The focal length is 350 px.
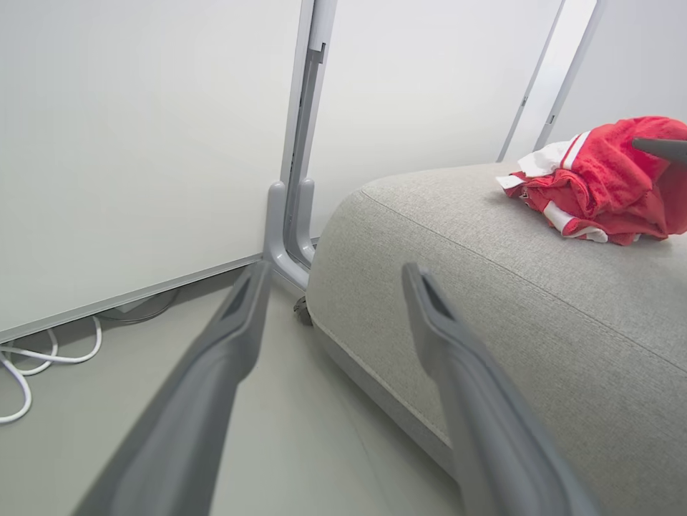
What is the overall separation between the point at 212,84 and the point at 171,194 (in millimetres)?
179

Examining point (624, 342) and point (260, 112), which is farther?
point (260, 112)

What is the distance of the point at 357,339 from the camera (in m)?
0.479

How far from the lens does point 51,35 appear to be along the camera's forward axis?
0.357 metres

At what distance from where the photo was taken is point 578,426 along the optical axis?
0.964 ft

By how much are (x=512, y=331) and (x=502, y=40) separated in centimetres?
103.7

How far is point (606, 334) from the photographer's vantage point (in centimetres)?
28.8

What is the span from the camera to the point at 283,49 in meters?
0.557

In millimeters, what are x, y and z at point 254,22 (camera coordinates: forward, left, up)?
(504, 132, 350)

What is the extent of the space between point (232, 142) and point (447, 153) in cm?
77.0

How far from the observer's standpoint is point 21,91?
362 mm

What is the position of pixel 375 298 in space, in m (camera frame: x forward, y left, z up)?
(0.439, -0.040, -0.051)

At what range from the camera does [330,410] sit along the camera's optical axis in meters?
0.552

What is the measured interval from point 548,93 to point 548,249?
1.225 meters

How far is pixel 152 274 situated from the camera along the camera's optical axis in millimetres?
591

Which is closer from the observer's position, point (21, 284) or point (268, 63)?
point (21, 284)

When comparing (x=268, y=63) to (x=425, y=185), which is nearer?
(x=425, y=185)

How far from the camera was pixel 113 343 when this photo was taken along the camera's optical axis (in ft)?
1.900

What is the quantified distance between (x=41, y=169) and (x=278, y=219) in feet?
1.306

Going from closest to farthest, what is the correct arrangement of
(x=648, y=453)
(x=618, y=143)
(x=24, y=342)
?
(x=648, y=453), (x=618, y=143), (x=24, y=342)

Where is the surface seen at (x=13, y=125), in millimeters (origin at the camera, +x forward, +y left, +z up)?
(372, 367, 147)

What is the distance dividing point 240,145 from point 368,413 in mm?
490

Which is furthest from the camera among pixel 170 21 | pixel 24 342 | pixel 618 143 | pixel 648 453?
pixel 24 342
